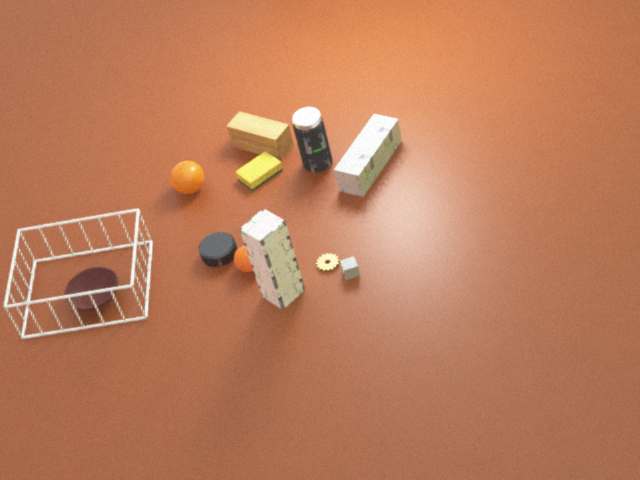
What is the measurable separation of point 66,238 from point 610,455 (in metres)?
1.33

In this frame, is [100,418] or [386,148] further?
[386,148]

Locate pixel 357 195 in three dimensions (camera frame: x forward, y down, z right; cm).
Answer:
(280.9, -10.4, 8.7)

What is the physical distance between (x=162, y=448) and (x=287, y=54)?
1.26 meters

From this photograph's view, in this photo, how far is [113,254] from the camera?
9.271ft

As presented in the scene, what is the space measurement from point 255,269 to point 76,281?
1.496 ft

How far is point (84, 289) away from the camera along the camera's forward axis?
2753 millimetres

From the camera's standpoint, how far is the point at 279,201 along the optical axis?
2.85 metres

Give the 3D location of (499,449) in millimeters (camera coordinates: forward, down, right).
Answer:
(2259, 392, 336)

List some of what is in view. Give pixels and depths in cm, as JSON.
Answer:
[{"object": "block", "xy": [260, 135], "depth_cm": 292.0}, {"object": "can", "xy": [218, 249], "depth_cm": 272.1}]

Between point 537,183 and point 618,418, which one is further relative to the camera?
point 537,183

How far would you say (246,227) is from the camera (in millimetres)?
2491

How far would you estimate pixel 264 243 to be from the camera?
2.46 meters

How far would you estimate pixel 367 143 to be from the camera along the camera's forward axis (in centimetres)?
282.5

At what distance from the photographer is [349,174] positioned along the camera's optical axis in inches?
108.96

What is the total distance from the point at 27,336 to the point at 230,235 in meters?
0.50

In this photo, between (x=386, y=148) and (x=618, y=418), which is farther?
(x=386, y=148)

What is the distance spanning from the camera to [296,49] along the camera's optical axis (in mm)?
3252
